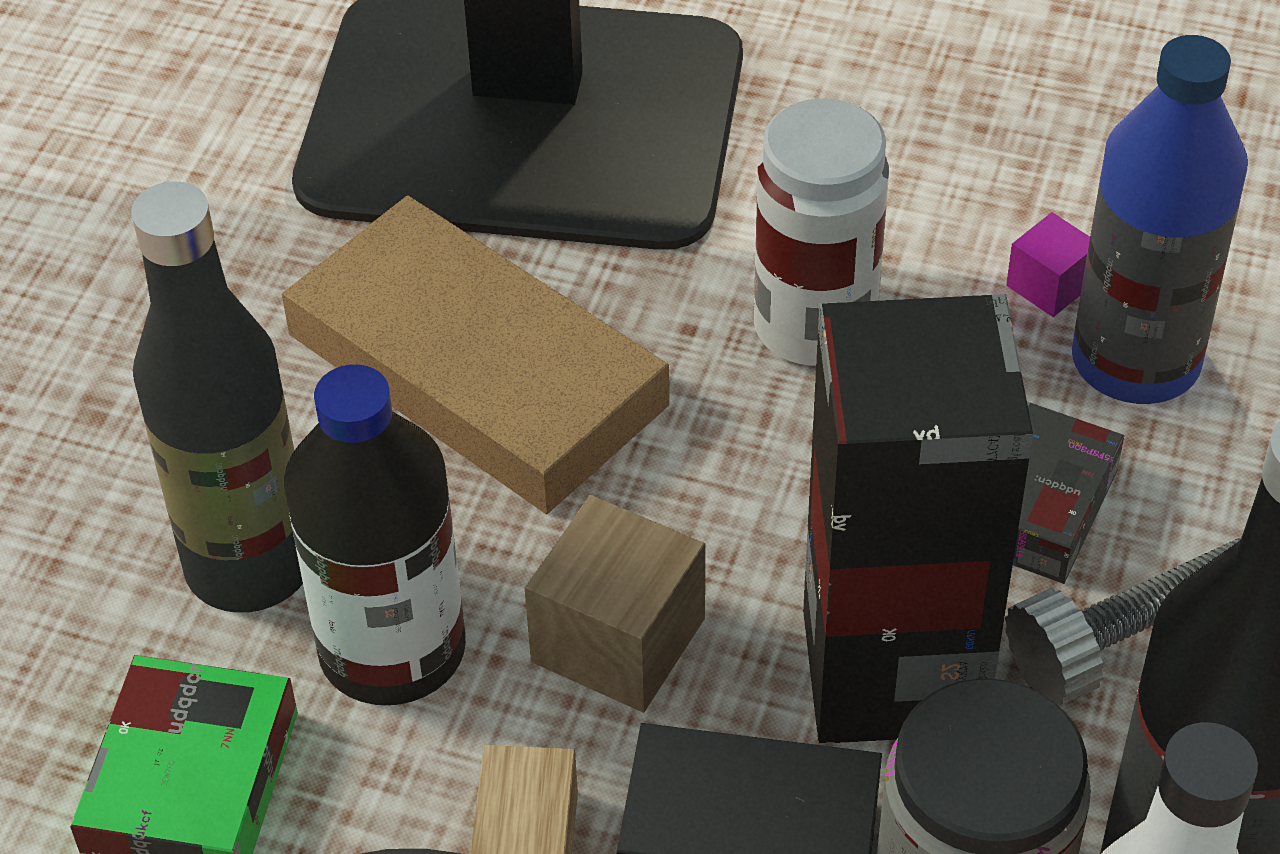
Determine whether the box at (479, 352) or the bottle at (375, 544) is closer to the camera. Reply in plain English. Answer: The bottle sits closer.
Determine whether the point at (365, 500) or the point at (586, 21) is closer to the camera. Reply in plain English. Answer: The point at (365, 500) sits closer.
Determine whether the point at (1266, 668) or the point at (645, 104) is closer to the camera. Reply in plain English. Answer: The point at (1266, 668) sits closer.
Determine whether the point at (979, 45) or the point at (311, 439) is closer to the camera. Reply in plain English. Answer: The point at (311, 439) sits closer.
